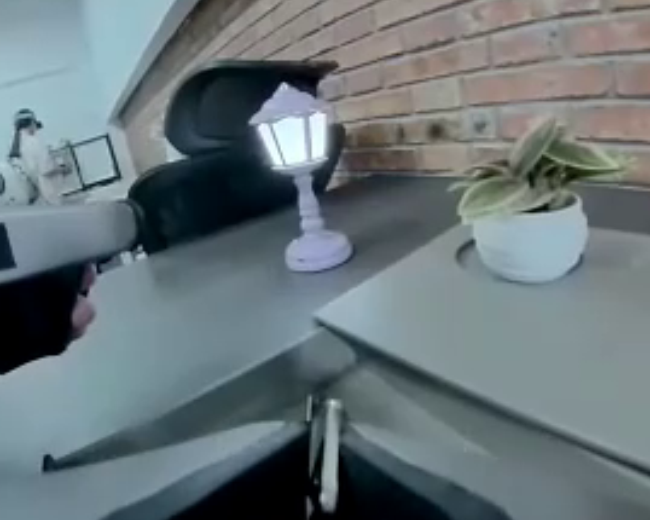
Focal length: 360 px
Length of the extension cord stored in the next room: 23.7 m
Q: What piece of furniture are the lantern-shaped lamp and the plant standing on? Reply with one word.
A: Table
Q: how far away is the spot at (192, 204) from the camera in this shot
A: I'd estimate 561 mm.
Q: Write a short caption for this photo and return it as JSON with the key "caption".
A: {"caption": "A lit lantern-style lamp and a leafy plant in a white pot beside a brick wall"}
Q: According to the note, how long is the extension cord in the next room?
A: The extension cord is 23.7 m long.
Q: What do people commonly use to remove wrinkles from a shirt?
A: A clothes iron
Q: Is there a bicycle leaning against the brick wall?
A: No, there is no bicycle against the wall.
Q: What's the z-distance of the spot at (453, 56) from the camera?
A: It's about 549 mm away.
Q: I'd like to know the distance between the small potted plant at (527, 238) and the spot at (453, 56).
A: 526 mm or so.
